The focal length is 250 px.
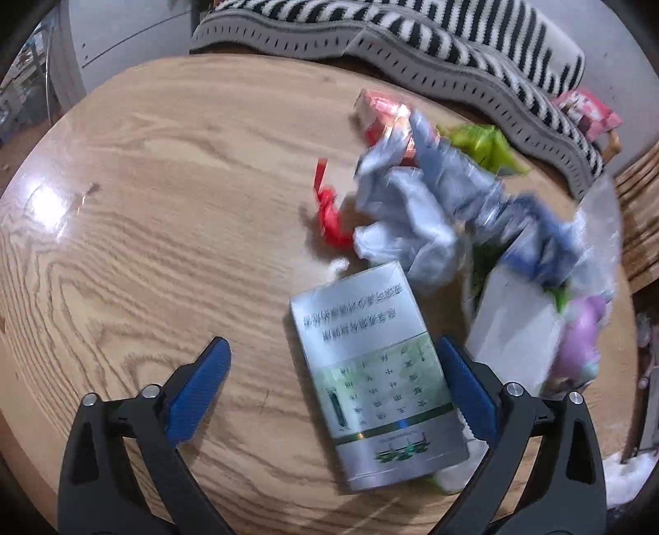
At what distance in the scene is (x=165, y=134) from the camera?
0.166 m

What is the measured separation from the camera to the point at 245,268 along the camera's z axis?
13.2 cm

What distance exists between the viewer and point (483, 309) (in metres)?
0.096

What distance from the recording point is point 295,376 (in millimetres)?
114

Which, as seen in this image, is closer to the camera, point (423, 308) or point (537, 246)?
point (537, 246)

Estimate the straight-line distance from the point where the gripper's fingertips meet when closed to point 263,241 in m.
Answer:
0.063

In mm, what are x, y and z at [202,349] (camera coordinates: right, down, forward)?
(-64, 41, 110)

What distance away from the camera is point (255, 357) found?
0.114 metres

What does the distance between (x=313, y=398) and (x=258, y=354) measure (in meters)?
0.035

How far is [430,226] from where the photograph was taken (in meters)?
0.116

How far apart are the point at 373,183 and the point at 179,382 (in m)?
0.124

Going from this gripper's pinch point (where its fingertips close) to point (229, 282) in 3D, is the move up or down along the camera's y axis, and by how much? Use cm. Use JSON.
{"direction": "up", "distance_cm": 2.7}

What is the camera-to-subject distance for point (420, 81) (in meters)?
0.560

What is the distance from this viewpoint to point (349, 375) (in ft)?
0.325

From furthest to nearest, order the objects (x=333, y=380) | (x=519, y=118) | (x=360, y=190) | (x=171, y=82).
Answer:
(x=519, y=118) > (x=171, y=82) > (x=360, y=190) > (x=333, y=380)

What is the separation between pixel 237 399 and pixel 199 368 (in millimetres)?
33

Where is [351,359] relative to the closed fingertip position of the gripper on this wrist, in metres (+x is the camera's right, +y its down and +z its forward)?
(0.009, 0.004, -0.029)

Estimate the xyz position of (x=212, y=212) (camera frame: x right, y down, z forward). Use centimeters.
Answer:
(-7.2, -3.4, 14.2)

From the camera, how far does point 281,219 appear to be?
14.9cm

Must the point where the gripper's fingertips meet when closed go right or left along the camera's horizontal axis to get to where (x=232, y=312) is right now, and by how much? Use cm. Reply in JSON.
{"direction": "left", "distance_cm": 4.9}

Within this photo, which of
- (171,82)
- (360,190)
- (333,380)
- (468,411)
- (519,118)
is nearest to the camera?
(468,411)

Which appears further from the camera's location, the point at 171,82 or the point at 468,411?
the point at 171,82

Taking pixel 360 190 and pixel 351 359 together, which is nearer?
pixel 351 359

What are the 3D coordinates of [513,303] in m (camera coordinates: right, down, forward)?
(0.078, 0.015, 0.085)

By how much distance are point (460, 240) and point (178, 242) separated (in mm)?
155

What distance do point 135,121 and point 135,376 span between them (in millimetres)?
242

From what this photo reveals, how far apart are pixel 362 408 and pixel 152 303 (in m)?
0.119
